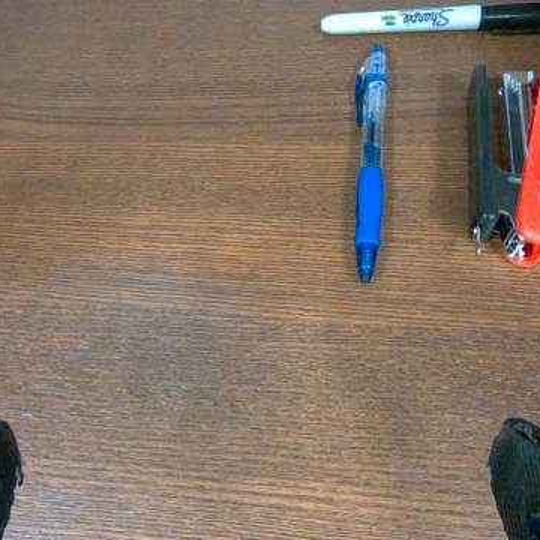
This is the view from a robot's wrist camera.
Q1. Splitting the photo into two halves along a vertical line through the gripper, is the orange-and-black stapler missing from the right or left part?
A1. left

Q2. Which way should the camera pan to bring the orange-and-black stapler to the centre of the view, left or right?
A2. right

